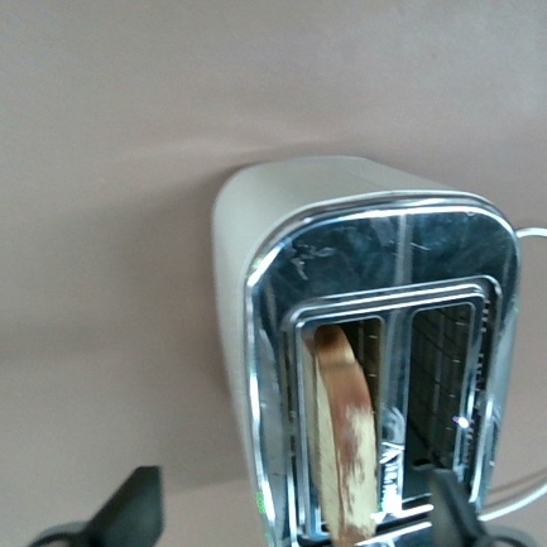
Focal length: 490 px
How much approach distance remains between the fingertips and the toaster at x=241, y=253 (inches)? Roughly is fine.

3

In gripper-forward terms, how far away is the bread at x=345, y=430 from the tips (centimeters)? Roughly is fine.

6

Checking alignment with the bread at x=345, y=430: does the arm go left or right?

right

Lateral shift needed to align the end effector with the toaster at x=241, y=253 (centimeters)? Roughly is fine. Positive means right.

-3

